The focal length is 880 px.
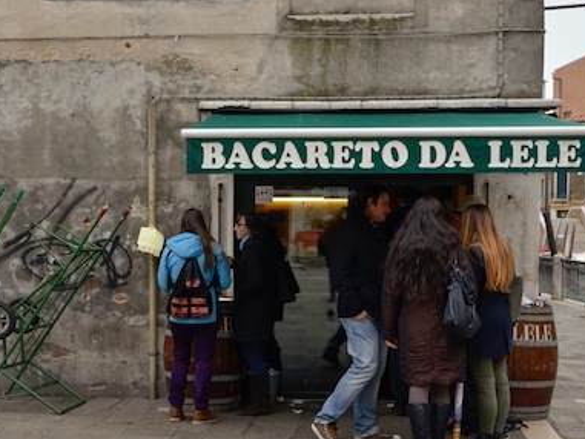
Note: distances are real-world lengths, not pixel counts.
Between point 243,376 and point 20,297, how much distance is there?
2.24 m

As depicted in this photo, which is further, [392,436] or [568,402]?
[568,402]

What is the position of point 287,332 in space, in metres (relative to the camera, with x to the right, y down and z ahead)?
(-0.04, 1.03, 8.12)

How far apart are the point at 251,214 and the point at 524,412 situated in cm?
284

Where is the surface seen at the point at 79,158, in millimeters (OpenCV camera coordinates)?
(-1962, -557, 8005)

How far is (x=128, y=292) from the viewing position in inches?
317

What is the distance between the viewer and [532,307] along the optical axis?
706cm

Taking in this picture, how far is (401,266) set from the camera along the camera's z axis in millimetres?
5846

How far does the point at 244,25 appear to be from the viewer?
7883 mm

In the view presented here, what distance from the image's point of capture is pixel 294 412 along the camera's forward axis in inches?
298

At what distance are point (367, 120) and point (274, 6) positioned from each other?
145cm

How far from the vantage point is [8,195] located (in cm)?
802

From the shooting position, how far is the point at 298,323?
319 inches

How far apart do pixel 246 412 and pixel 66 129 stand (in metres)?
3.02

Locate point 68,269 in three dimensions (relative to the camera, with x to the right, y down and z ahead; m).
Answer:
(-2.04, 0.46, 7.97)

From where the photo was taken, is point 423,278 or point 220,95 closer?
point 423,278

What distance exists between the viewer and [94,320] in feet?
26.5

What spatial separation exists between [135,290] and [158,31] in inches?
93.7

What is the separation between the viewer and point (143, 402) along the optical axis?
7873 mm

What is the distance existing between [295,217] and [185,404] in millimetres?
1919
